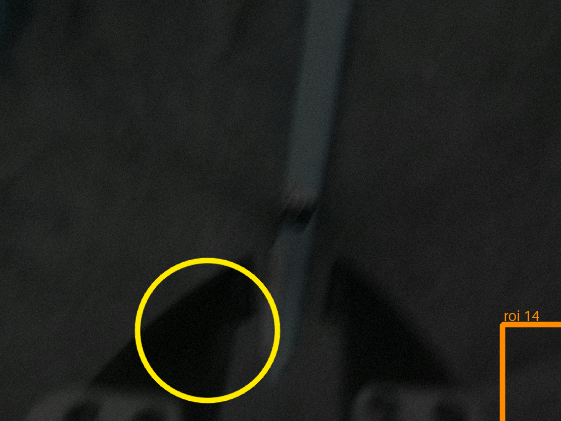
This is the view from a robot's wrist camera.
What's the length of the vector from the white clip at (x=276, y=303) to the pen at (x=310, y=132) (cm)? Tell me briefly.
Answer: Just about 5.7 cm.
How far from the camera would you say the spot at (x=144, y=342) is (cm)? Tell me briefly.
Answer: I'd say 9.1 cm.
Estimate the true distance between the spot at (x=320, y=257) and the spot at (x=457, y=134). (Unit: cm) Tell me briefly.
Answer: Around 5.8 cm.
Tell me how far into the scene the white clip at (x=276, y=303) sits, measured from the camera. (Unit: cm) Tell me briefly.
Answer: Roughly 13.1 cm.
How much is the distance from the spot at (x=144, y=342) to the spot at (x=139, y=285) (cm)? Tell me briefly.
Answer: Looks like 5.1 cm.
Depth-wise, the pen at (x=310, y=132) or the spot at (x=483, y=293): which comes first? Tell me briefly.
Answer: Closer: the pen at (x=310, y=132)
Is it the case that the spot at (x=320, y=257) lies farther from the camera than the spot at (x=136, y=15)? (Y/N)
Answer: Y
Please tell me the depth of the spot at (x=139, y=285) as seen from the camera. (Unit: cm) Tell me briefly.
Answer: I'd estimate 13.8 cm.
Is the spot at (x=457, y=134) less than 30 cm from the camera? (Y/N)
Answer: Y
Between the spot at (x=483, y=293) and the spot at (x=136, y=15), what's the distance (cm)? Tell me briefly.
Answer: Approximately 14.1 cm.
